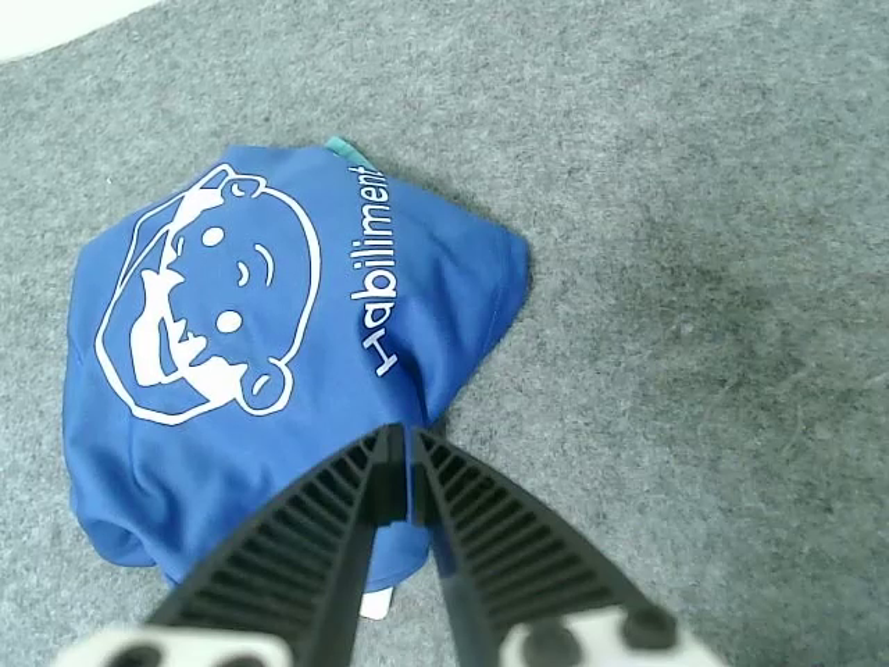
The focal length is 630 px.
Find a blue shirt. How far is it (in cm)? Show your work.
Pixel: (278, 348)
Endpoints: (65, 453), (455, 207)
Apparent span = √((455 − 65)² + (453 − 207)²) = 461 px
Actual span ≈ 22.3 cm
Depth = focal length × actual span ÷ apparent span = 630 × 22.3 ÷ 461 = 30.5 cm
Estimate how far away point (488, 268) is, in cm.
30.1
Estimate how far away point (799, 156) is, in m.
0.305
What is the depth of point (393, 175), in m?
0.362
